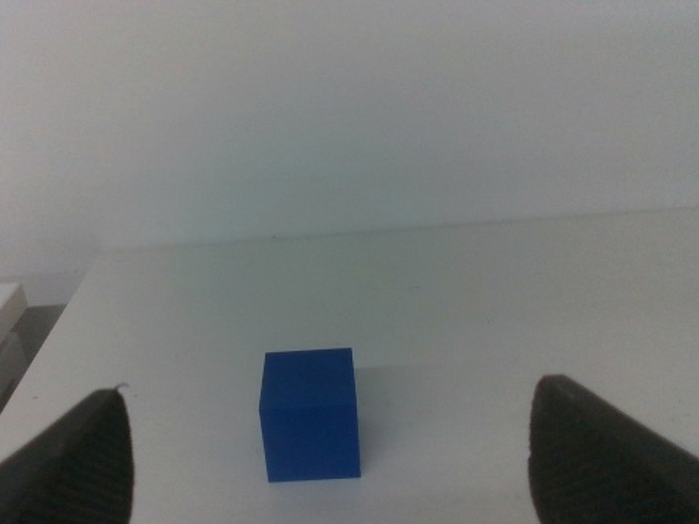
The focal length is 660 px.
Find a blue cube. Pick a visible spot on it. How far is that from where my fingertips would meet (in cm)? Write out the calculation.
Where the fingertips would meet: at (330, 434), depth ≈ 11.9 cm
Blue cube: at (306, 390), depth ≈ 34.7 cm
Ahead = object depth - fingertip depth = 34.7 - 11.9 = 22.8 cm
Right of the fingertips ≈ -0.5 cm
Down from the fingertips ≈ 3.7 cm
Straight-line distance = sqrt(ahead^2 + right^2 + down^2) = sqrt(22.8^2 + (-0.5)^2 + 3.7^2) = 23.1 cm
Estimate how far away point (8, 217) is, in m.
0.625
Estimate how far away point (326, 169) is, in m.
0.605
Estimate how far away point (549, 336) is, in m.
0.461
